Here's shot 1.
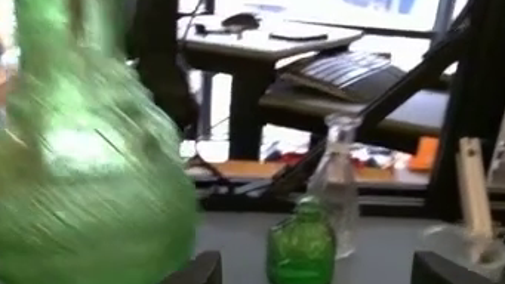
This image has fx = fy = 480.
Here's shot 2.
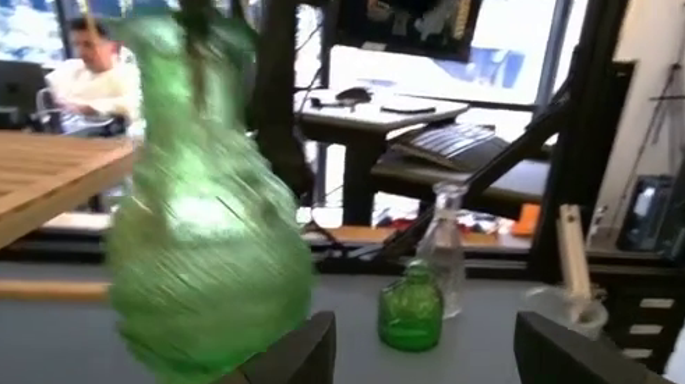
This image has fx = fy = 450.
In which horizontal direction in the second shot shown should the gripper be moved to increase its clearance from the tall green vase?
right

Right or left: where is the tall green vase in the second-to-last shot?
left

